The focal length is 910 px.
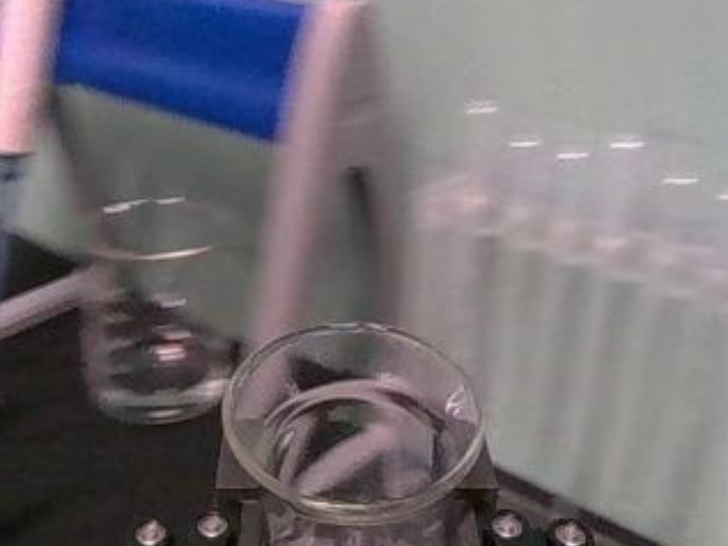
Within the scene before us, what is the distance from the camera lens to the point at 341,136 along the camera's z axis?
1.372 feet

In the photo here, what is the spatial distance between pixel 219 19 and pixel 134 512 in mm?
263

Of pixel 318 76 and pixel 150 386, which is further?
pixel 150 386

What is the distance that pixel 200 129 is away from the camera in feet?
2.020

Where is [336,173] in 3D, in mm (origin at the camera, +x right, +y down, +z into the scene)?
(-13, -48, 426)

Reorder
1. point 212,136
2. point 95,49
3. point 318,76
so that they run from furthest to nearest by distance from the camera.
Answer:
1. point 212,136
2. point 95,49
3. point 318,76

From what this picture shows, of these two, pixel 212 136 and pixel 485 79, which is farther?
pixel 212 136

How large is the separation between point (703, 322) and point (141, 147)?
41.1 cm

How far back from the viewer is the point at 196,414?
0.567 metres

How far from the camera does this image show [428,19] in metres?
0.475

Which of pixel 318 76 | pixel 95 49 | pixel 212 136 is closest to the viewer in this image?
pixel 318 76

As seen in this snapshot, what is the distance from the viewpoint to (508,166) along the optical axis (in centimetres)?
41.8

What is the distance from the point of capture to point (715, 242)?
39.4 centimetres

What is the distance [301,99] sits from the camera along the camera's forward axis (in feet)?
1.335

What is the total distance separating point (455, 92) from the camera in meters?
0.481

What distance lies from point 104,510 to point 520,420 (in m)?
0.234

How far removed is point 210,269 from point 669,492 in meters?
0.330

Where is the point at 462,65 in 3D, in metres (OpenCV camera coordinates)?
(0.052, -0.110, 0.472)

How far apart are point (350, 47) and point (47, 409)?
0.312 metres

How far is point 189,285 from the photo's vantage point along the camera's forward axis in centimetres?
64.9

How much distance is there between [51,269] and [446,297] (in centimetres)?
40.6

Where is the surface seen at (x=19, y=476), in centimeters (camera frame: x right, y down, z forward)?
(-19.2, 11.3, 50.7)

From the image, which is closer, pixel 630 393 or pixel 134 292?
pixel 630 393
